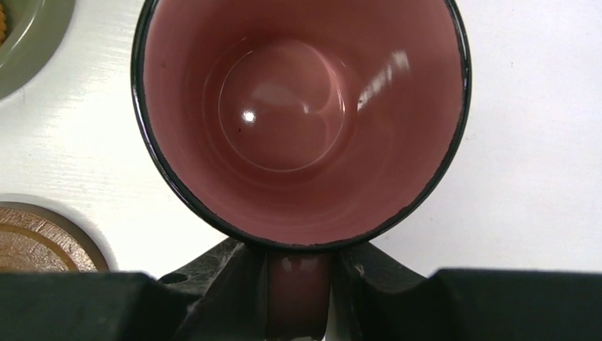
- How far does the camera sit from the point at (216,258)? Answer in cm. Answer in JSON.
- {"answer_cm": 8.8}
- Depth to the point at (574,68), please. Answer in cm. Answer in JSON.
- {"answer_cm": 22.3}
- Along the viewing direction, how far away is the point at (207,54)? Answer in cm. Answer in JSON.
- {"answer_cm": 10.8}
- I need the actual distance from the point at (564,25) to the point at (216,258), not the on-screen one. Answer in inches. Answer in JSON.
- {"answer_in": 10.4}
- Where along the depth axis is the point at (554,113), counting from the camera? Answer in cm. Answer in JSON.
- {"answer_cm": 22.5}
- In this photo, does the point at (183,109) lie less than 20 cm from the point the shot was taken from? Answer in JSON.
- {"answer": true}
